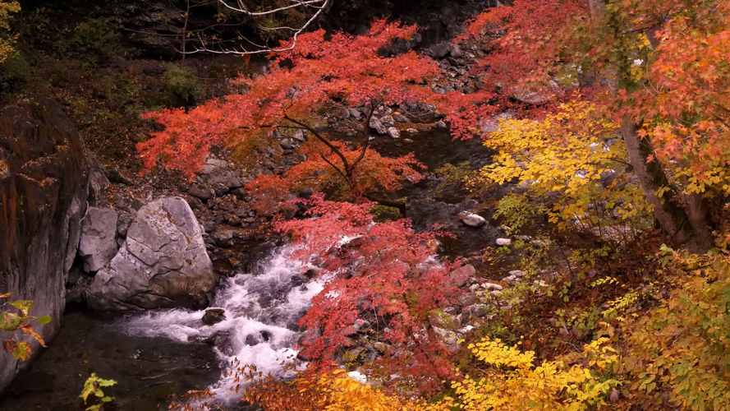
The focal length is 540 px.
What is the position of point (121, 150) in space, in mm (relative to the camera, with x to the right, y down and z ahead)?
(-6858, -1541, 15125)

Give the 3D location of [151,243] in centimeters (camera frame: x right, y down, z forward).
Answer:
(-447, 80, 1123)

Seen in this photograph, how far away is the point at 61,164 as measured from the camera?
10.1m

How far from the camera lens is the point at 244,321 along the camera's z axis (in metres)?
10.6

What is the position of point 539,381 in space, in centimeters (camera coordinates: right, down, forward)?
(139, 140, 427)

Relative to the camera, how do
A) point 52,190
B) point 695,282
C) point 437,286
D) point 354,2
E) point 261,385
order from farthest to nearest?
point 354,2 > point 52,190 > point 261,385 > point 437,286 > point 695,282

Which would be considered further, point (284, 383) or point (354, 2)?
point (354, 2)

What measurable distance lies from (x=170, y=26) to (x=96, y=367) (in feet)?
46.9

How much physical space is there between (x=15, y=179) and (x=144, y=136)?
7.40 meters

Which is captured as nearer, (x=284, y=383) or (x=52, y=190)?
(x=284, y=383)

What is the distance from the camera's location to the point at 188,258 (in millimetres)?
11266

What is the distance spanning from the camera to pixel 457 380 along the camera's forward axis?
245 inches

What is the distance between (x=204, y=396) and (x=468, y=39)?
2183cm

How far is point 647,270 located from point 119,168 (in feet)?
42.4

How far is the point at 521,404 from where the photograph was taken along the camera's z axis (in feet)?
13.8

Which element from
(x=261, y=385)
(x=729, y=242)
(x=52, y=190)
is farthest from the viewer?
(x=52, y=190)

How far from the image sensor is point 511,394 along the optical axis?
14.4 ft

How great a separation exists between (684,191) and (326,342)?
228 inches

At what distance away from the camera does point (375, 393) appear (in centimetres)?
487

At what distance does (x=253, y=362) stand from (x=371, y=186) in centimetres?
408

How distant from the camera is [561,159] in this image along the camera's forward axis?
755cm

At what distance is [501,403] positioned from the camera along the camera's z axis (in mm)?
4273

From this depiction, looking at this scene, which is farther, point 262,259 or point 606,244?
point 262,259
